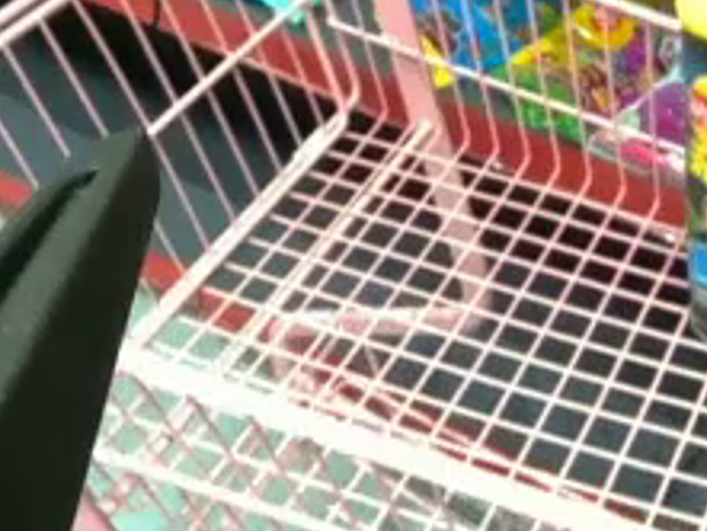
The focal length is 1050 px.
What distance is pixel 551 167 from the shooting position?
0.836m

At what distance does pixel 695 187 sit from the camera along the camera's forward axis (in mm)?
498

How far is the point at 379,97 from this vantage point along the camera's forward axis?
914mm

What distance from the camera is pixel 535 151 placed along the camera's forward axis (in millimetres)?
850
